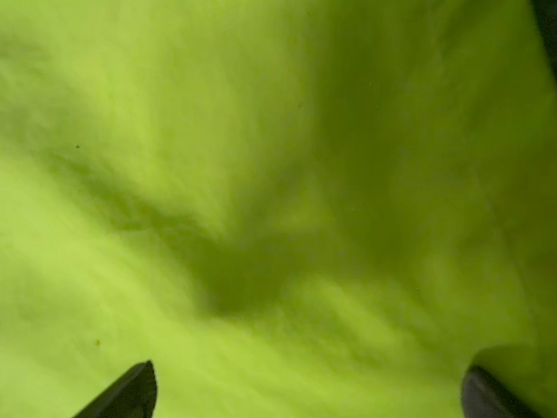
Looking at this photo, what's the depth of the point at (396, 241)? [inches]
The point at (396, 241) sits about 3.7 inches away.
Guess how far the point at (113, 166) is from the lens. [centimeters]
The depth is 11.9 centimeters.
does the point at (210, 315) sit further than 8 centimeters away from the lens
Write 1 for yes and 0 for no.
1
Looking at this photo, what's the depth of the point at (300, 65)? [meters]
Maybe 0.092 meters.
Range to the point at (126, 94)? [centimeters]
It's about 11.2 centimeters away.
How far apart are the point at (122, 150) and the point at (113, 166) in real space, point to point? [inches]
It comes to 0.3 inches.
